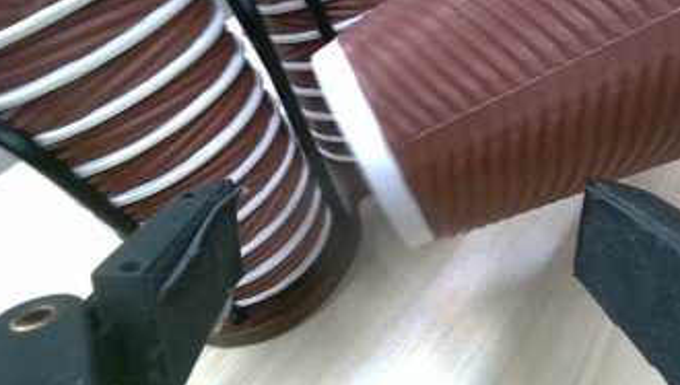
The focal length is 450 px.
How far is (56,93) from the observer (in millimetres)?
128

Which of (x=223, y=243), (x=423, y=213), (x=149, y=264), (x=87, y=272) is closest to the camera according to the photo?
(x=149, y=264)

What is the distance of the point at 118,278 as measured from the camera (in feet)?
0.220

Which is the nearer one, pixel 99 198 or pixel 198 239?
pixel 198 239

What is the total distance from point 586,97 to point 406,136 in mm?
40

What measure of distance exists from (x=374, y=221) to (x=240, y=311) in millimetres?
77

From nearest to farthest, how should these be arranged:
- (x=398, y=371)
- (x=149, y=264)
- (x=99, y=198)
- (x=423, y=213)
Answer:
1. (x=149, y=264)
2. (x=423, y=213)
3. (x=99, y=198)
4. (x=398, y=371)

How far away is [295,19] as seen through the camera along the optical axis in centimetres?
18.9

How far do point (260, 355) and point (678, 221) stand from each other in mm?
166

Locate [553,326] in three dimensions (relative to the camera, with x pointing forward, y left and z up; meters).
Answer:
(0.158, -0.077, -0.048)

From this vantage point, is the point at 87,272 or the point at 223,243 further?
the point at 87,272

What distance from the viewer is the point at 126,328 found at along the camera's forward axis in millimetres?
69

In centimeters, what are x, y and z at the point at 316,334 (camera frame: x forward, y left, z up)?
(19.3, 1.0, -6.0)

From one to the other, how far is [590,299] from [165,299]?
150 millimetres

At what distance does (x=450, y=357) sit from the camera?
165 mm

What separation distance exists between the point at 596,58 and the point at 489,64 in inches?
0.88

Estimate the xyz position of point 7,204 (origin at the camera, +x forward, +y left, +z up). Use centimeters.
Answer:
(40.3, 28.9, -1.0)

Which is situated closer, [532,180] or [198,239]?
[198,239]

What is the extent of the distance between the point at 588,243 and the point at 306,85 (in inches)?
5.81

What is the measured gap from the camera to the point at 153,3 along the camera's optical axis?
5.19 inches

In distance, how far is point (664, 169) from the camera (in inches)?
7.37

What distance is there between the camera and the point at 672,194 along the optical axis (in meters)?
0.177

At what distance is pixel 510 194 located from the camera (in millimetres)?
111
